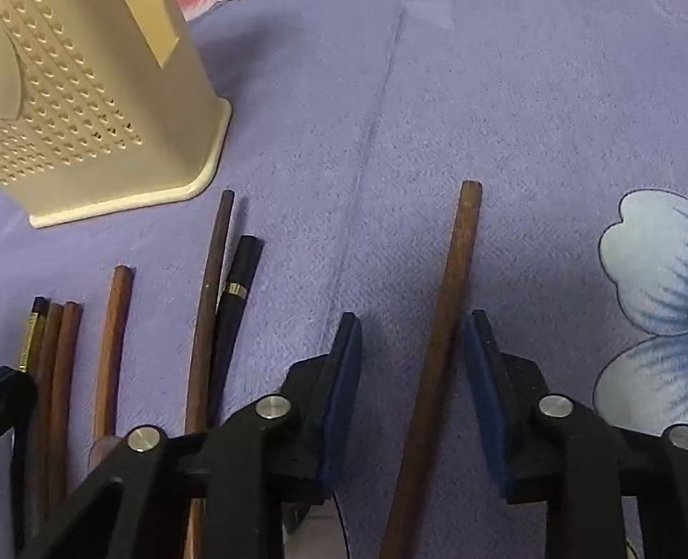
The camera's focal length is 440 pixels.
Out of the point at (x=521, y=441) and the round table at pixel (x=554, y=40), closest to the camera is the point at (x=521, y=441).
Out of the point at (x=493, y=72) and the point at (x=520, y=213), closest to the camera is the point at (x=520, y=213).
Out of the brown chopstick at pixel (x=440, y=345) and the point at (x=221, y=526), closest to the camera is the point at (x=221, y=526).
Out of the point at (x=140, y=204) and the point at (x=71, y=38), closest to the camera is the point at (x=71, y=38).
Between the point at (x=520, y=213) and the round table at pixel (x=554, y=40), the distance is 111 mm.
